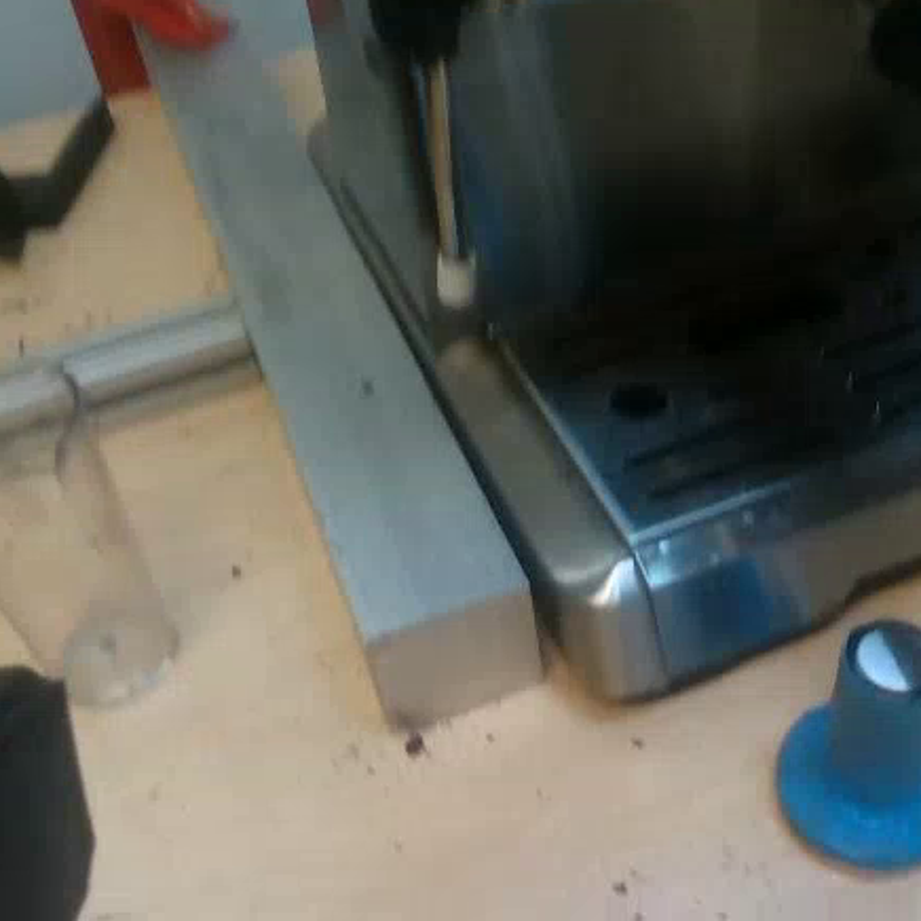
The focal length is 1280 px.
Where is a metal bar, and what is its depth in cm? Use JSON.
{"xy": [332, 372], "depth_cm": 44.8}
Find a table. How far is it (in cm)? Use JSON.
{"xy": [279, 816], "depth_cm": 38.2}
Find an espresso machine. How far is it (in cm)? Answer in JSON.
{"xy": [723, 224], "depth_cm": 46.5}
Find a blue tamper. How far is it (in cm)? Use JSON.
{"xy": [877, 753], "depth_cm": 33.0}
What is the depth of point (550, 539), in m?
0.380
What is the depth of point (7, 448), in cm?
39.3
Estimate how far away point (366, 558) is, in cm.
38.5
